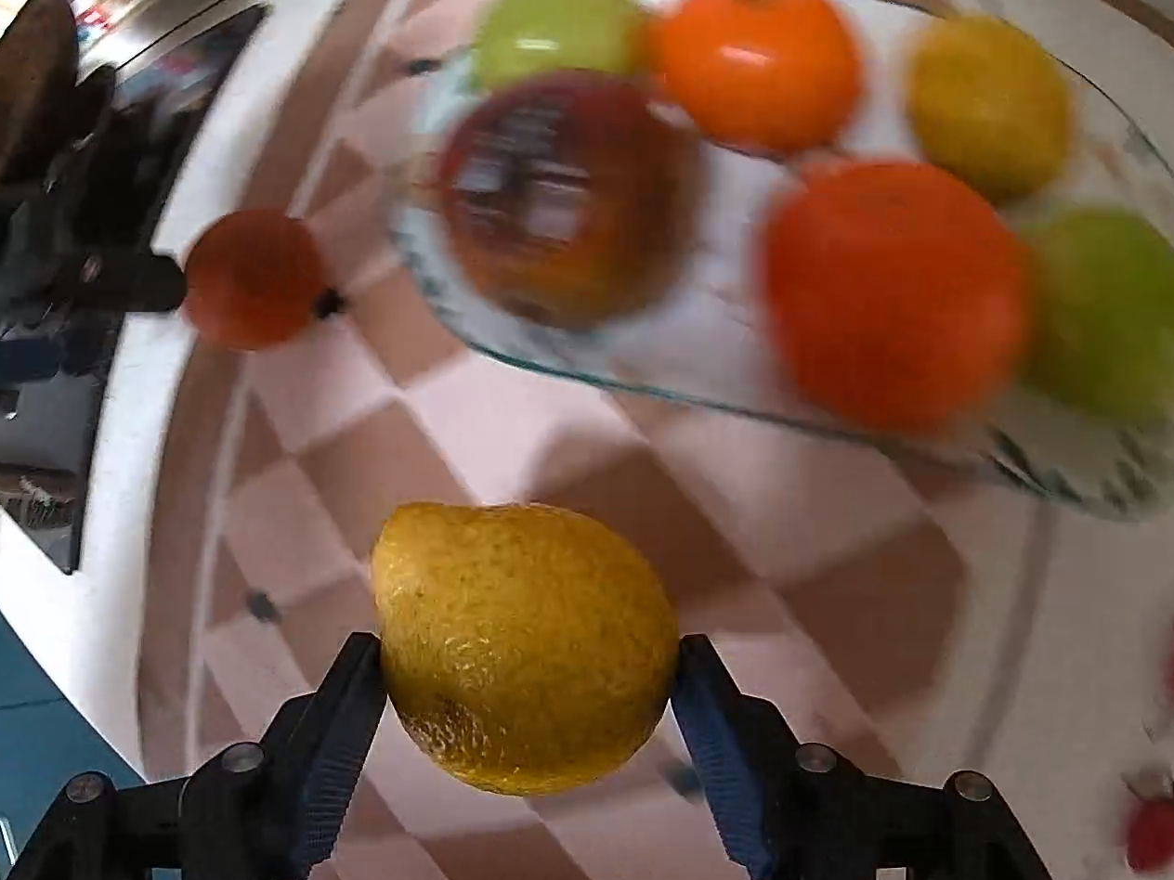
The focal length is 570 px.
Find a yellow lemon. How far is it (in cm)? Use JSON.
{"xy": [528, 630], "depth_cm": 8.7}
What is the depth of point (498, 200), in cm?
10.4
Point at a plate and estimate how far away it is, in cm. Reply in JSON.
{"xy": [697, 345], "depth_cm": 13.8}
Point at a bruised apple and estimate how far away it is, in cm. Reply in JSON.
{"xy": [564, 182], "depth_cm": 9.7}
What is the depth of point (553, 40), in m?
0.117
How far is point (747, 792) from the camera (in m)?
0.069
